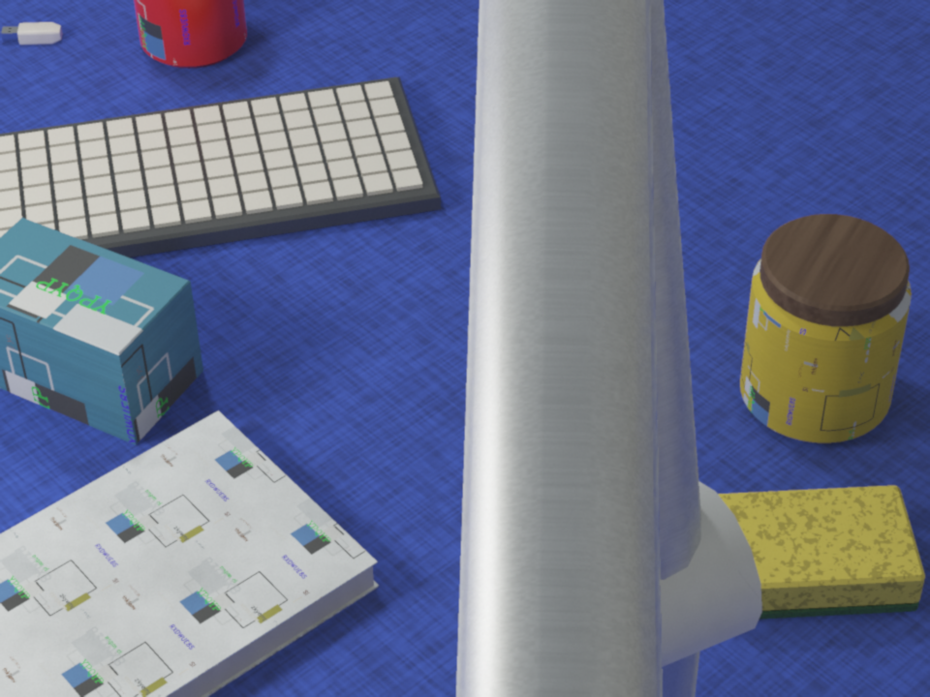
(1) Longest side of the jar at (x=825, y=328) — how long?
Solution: 125 millimeters
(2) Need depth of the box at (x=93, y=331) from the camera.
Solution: 1065 millimeters
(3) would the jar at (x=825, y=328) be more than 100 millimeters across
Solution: no
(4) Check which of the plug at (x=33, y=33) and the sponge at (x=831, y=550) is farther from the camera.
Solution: the plug
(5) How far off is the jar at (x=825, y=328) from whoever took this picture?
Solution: 1035 millimeters
